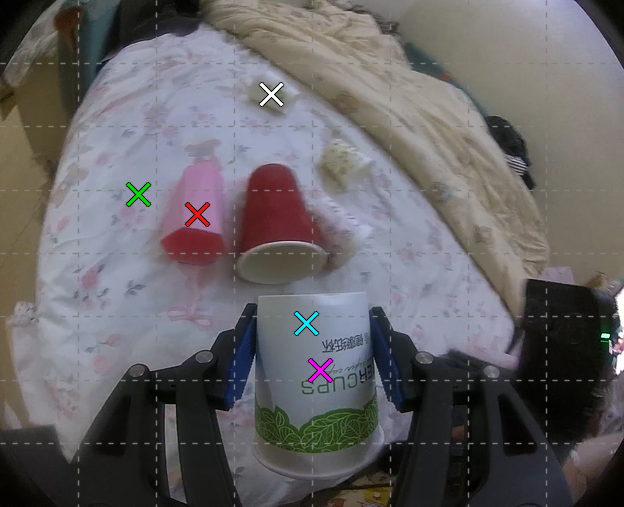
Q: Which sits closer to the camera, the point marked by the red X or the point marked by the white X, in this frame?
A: point marked by the red X
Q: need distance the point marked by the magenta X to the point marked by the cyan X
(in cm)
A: 1.9
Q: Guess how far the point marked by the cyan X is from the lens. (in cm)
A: 8.7
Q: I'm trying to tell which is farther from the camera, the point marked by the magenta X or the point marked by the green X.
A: point marked by the green X
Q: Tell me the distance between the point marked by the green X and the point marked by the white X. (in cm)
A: 28.8
